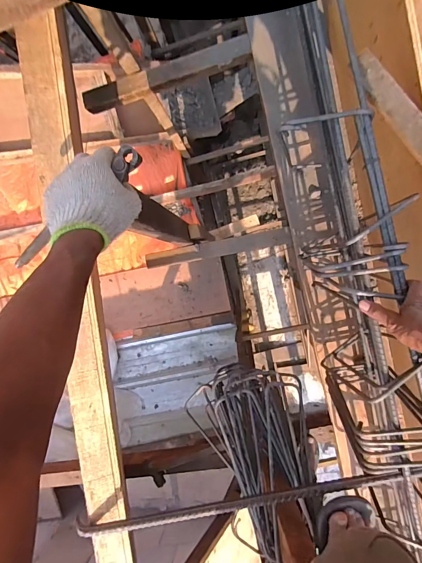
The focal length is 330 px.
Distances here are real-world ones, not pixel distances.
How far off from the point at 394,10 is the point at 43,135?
0.642m

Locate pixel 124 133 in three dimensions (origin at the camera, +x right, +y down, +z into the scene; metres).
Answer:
(-0.438, -0.751, 1.667)

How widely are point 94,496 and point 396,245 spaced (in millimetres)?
724

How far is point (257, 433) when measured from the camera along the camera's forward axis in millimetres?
748

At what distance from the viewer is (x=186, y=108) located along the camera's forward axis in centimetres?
179.8

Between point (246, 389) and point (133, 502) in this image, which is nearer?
point (246, 389)

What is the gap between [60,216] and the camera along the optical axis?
0.372 m

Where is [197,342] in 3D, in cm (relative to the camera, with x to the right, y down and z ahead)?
(-8.6, 38.9, 211.4)

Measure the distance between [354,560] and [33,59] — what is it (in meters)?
0.822

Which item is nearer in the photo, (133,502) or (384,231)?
(384,231)

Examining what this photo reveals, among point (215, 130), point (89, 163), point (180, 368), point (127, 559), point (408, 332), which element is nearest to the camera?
point (89, 163)

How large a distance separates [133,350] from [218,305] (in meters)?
0.630

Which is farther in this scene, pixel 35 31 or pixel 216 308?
pixel 216 308

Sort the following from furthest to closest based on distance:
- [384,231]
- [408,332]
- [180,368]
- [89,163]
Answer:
[180,368] → [384,231] → [408,332] → [89,163]

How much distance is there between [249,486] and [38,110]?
0.858m

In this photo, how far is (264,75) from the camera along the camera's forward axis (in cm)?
91.5

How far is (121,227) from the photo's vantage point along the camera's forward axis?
15.41 inches

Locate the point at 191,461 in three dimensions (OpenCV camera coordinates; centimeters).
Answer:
(-6.3, 58.2, 106.8)

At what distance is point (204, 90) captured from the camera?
1.813 meters

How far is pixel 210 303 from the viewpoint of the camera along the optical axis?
6.698 ft

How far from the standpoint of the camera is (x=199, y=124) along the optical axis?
1.852 meters

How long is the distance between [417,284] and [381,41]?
1.554ft

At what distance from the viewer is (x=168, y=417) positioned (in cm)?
222.0
